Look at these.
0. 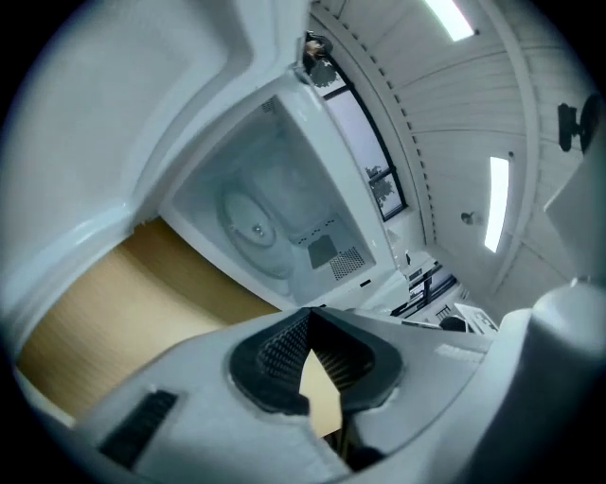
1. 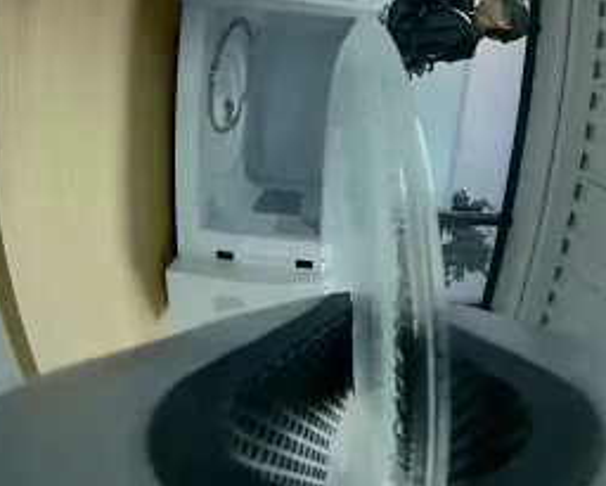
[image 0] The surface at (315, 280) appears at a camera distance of 29.2 cm.
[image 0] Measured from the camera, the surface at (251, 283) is 21.7 cm away.
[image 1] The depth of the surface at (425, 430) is 9.5 cm.
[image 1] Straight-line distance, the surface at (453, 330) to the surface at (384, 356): 2.5 cm.
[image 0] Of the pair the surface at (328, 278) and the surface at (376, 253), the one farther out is the surface at (328, 278).
